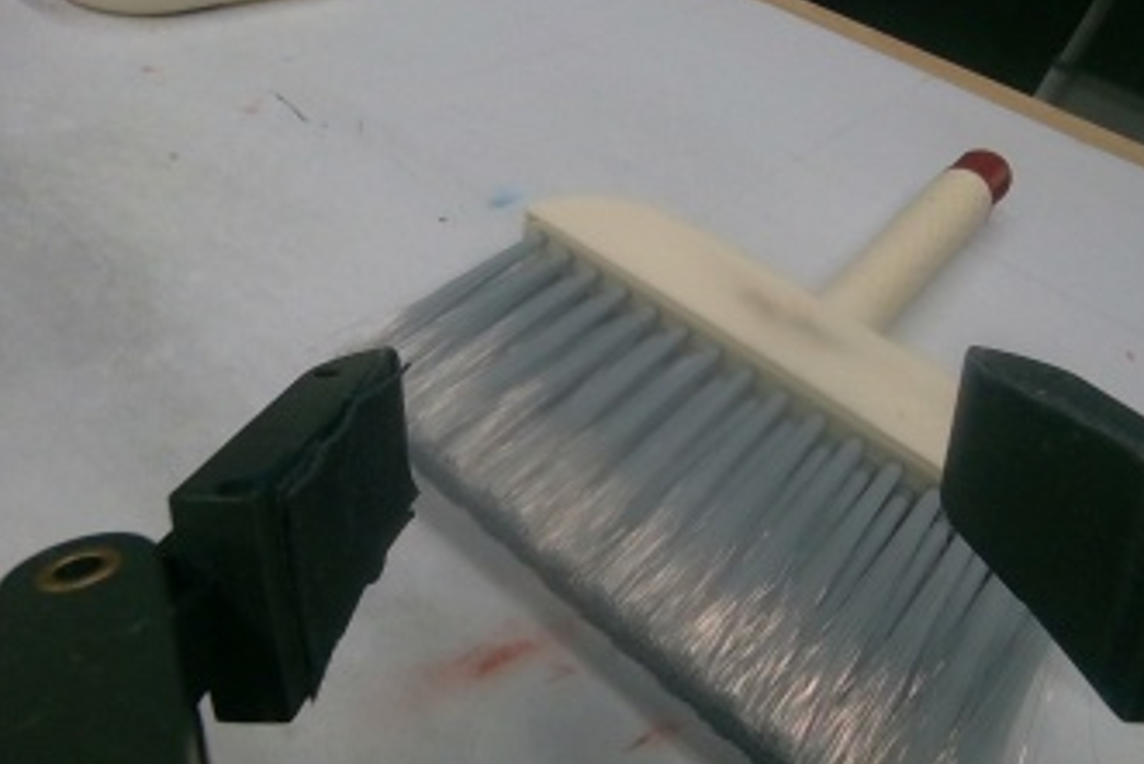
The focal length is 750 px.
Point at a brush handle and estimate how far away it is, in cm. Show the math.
Location: (910, 250)
Edge pixels: (898, 214), (945, 260)
Span in pixels = √((945 − 898)² + (260 − 214)²) = 66 px
Real span ≈ 2.1 cm
Distance from the camera = focal length × real span / span in pixels = 750 × 2.1 / 66 = 23.9 cm
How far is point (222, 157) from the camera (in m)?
0.233
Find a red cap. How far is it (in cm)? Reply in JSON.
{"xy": [983, 160], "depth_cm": 27.1}
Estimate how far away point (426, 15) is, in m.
0.337
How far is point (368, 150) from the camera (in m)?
0.250
